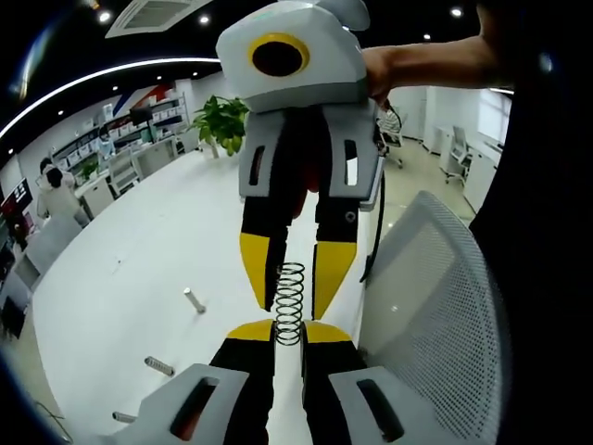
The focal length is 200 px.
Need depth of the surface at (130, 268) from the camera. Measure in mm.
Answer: 358 mm
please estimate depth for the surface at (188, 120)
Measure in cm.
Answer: 523 cm
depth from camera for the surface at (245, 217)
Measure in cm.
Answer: 11 cm
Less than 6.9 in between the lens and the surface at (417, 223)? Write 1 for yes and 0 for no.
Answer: 0
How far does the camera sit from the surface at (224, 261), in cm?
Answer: 37 cm
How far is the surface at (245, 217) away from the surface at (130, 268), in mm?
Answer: 458 mm
